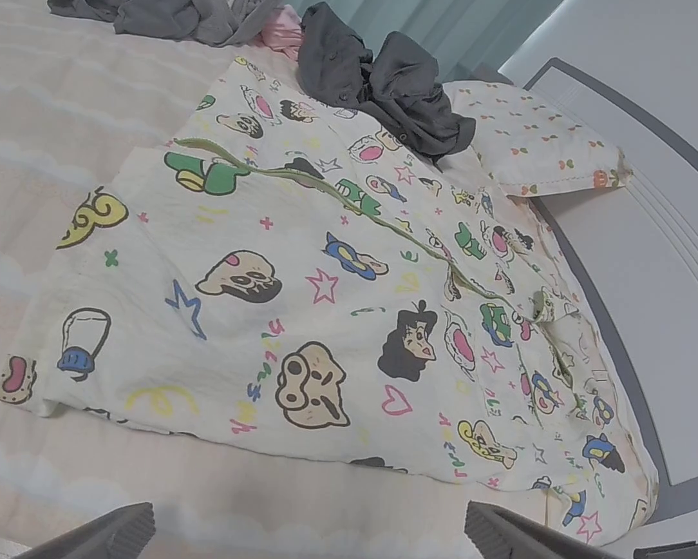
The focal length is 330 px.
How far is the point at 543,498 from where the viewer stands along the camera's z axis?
0.224m

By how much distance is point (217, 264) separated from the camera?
0.554 ft

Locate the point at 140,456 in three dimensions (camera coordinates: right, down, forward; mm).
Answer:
(-84, 69, 105)

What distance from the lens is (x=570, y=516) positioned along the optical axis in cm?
20.6

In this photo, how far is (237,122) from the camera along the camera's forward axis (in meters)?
0.272

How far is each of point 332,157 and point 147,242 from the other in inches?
9.57

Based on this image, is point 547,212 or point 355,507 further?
point 547,212

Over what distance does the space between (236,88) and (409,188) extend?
0.220 meters

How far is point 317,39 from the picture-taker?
1.584 ft

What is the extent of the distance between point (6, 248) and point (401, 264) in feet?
0.860

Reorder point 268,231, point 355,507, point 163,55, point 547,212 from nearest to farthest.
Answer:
1. point 355,507
2. point 268,231
3. point 163,55
4. point 547,212

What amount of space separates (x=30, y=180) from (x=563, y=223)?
1.096 metres

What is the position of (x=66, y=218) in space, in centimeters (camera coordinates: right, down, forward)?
(-14.9, -4.0, 14.3)

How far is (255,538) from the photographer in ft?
0.367

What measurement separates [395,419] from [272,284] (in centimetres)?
10.6

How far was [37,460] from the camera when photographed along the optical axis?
0.268 feet

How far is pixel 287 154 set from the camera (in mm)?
296

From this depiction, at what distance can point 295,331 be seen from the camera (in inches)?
7.22

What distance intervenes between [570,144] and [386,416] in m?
0.935

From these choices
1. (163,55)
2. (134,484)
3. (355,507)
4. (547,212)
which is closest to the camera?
(134,484)

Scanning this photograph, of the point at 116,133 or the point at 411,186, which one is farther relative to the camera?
the point at 411,186

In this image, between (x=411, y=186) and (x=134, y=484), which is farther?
(x=411, y=186)

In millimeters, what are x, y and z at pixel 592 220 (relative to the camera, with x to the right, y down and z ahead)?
(654, -182, 813)
